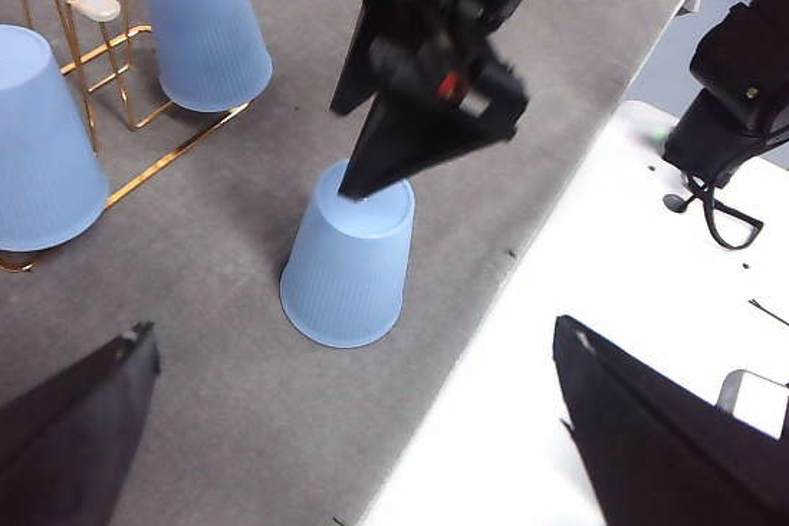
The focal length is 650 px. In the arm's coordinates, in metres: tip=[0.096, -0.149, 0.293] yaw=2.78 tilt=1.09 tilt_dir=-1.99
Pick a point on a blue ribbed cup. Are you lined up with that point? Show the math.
Blue ribbed cup: at (213, 58)
Where the gripper would land if it went straight down: below the image
Error right in the image ~ -0.082 m
Error up in the image ~ 0.295 m
Image right, in the arm's axes = (cos(yaw), sin(yaw)) = (cos(2.78), sin(2.78)) = (-0.935, 0.354)
Image up, in the arm's axes = (-sin(yaw), cos(yaw)) = (-0.354, -0.935)
Move = error right * image right + error up * image up = -0.082 * (-0.935, 0.354) + 0.295 * (-0.354, -0.935) = (-0.028, -0.305) m
Goal = tip + move = (0.096, -0.149) + (-0.028, -0.305) = (0.068, -0.454) m
Distance to move = sqrt((-0.028)**2 + (-0.305)**2) = 0.306 m
Lined up (within 0.02 m)? 0.306 >= 0.02, so no
